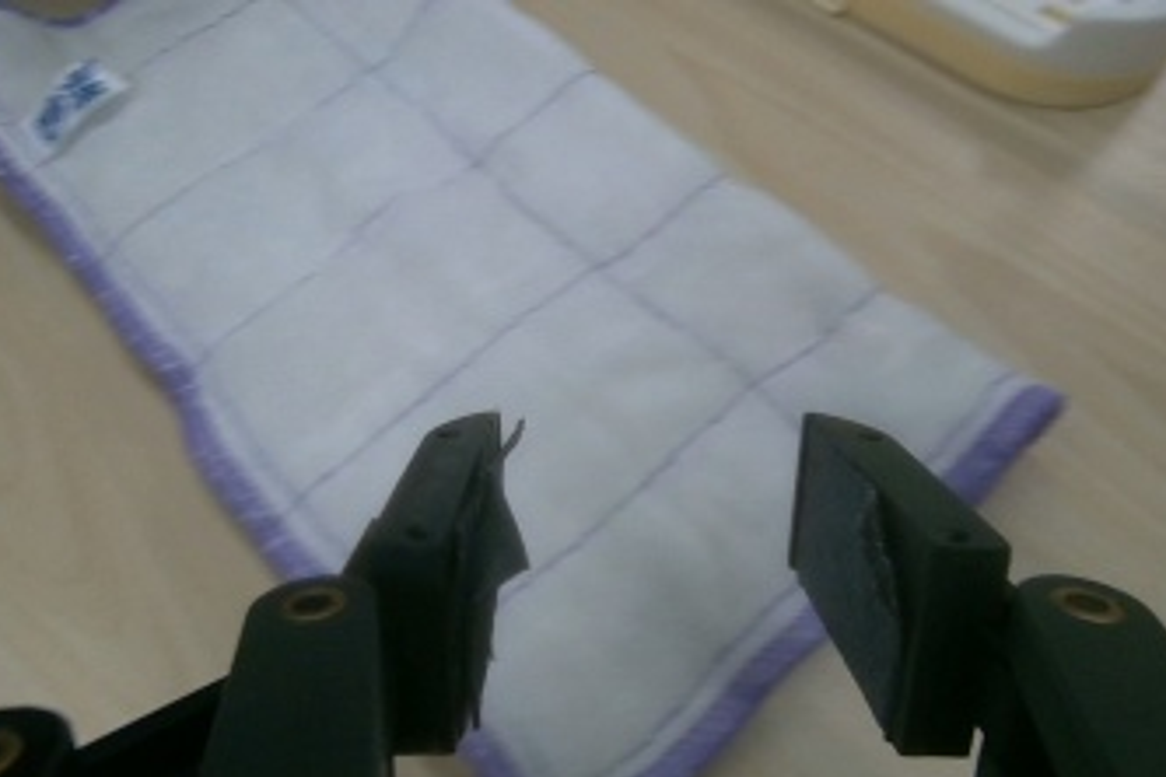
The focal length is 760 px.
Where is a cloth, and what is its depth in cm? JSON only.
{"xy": [393, 236], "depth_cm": 19.2}
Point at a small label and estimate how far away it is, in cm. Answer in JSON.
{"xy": [89, 85], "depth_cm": 22.1}
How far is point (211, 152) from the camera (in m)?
0.21
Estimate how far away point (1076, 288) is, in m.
0.17
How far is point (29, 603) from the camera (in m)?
0.16
